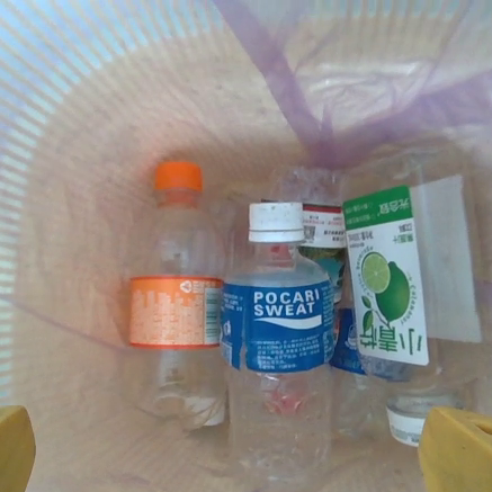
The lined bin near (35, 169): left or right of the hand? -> left
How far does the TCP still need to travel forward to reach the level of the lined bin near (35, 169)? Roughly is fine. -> approx. 11 cm
